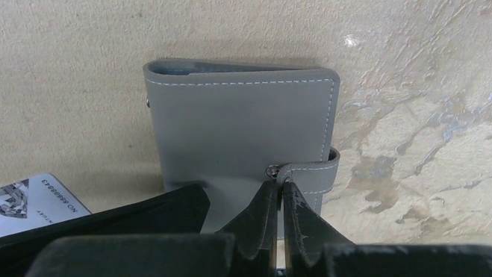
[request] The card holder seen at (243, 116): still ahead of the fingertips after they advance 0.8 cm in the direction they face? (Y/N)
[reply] Y
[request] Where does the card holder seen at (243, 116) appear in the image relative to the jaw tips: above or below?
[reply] Above
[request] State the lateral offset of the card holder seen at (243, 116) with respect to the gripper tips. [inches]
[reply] Left by 0.6 in
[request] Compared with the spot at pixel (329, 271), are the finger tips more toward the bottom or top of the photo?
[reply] Top
